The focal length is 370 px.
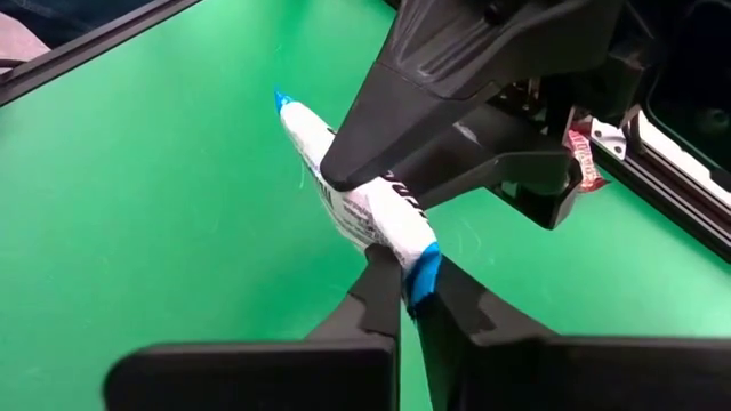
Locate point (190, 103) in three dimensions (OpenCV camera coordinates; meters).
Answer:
(-0.138, -0.082, 0.294)

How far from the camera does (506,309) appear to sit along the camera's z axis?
6.8 cm

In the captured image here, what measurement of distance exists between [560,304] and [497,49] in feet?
1.036

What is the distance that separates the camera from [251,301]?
0.805 ft

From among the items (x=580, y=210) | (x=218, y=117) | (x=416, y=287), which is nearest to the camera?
(x=416, y=287)

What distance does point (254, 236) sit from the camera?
265mm

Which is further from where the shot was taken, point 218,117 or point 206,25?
point 206,25

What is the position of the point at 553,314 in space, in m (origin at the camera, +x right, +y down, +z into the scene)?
(0.168, 0.096, 0.328)

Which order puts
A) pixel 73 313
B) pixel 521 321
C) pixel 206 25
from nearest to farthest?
pixel 521 321, pixel 73 313, pixel 206 25

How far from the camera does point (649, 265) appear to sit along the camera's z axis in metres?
0.404

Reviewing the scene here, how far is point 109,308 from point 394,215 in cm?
20.4

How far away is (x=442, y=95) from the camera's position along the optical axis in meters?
0.090

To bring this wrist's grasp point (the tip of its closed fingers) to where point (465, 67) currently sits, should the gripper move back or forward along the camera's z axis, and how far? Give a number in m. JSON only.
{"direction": "back", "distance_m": 0.019}

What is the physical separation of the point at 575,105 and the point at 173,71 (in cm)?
29.6

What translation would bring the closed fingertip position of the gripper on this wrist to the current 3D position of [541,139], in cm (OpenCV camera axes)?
(5.4, -4.2, 2.5)

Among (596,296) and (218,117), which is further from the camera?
(596,296)

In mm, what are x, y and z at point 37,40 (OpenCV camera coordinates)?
(-246, -125, 278)

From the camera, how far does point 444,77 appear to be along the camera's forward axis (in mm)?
91

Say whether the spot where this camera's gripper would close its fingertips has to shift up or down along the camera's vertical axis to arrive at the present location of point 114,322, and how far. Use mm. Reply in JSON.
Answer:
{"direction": "down", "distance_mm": 49}

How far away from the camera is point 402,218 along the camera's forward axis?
9.7 cm

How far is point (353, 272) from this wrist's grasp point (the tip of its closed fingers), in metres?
0.175

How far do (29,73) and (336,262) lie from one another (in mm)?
255

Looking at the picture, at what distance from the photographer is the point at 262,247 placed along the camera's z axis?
264 millimetres

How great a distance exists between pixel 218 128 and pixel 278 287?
5.31 inches

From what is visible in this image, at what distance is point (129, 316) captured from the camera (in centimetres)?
21.7

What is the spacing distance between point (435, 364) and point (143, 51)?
33.4 cm

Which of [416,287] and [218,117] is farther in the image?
[218,117]
